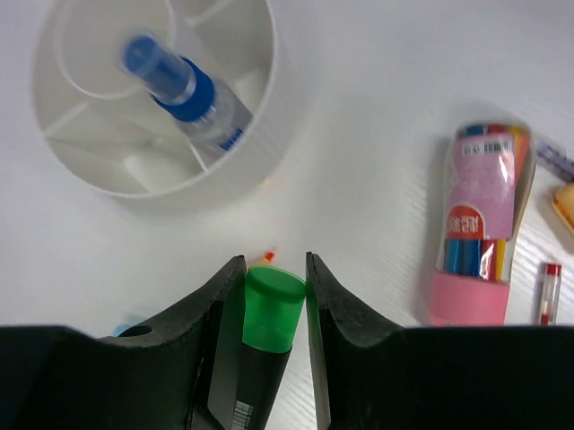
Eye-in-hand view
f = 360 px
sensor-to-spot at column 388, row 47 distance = 0.258m
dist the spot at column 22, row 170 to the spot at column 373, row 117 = 0.301m
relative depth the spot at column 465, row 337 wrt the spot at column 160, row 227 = -0.246m
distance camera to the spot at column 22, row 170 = 0.308m
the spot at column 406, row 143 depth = 0.250m
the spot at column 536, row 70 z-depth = 0.238m
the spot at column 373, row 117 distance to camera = 0.256m
